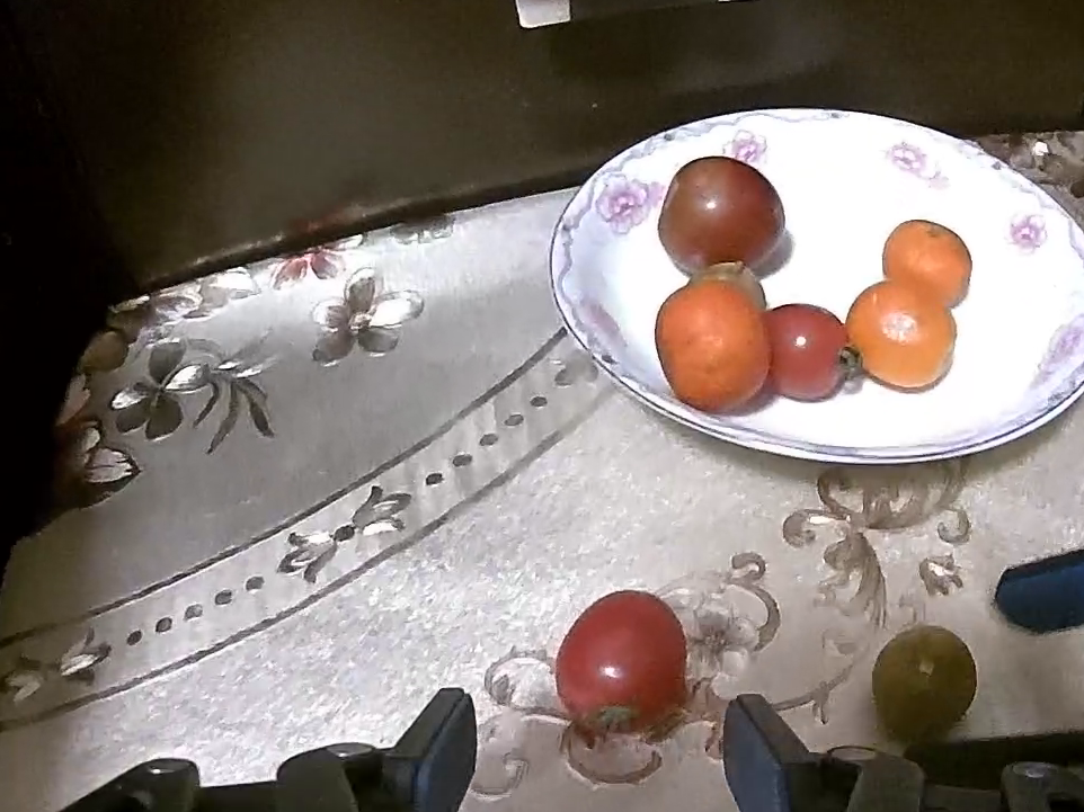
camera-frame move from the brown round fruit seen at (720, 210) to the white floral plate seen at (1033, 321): 103 mm right, 34 mm down and 10 mm back
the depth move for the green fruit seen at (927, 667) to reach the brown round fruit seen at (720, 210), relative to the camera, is farther
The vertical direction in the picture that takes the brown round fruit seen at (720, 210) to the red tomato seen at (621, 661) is down.
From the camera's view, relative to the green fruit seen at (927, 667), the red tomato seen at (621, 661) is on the left.
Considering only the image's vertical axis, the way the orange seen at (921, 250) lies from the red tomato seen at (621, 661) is up.
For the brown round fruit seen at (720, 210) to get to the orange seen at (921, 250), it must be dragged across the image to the right.
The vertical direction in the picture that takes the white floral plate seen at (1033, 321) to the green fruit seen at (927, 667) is down.
